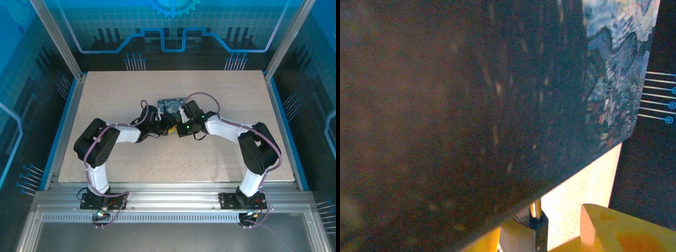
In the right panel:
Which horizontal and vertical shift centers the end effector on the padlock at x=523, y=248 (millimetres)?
6 millimetres left and 7 millimetres down.
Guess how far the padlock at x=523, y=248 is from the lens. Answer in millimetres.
89 millimetres.
